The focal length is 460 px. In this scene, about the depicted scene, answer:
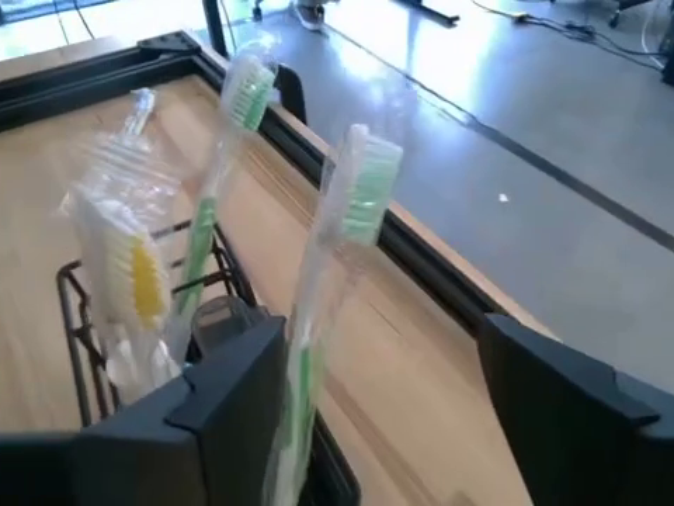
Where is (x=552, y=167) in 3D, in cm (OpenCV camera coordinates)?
(87.0, -34.3, 181.3)

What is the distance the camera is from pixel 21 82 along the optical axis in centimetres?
51.0

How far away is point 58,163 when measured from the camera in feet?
1.413

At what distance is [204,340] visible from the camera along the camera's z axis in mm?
196

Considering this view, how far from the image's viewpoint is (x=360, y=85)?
91.04 inches

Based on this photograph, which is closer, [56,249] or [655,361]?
[56,249]

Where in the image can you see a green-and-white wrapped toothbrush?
(336, 239)

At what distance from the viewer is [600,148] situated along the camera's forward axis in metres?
1.898

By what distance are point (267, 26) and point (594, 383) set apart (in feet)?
10.331

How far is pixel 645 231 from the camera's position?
5.111ft

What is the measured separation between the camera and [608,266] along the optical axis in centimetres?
145.8

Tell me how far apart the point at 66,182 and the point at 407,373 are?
0.345 m

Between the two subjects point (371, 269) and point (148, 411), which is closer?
point (148, 411)

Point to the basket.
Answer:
[100,352]

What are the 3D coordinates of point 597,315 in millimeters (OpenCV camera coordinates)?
(772, 185, 1327)

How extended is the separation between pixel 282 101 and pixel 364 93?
6.197ft

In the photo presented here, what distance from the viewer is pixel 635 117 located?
2.046 meters

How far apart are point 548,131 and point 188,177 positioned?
77.42 inches

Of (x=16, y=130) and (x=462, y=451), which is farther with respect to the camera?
(x=16, y=130)
